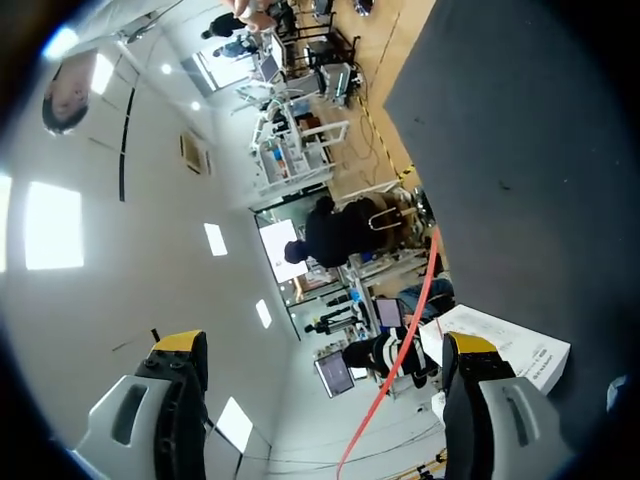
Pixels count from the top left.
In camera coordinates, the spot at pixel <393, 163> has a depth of 190 centimeters.
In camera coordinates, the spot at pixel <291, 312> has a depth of 588 centimeters.
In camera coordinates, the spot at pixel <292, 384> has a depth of 377 centimeters.
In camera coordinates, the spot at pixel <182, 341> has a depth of 7 centimeters.
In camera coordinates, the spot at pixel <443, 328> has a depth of 32 centimeters.
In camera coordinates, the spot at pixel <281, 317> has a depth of 571 centimeters.
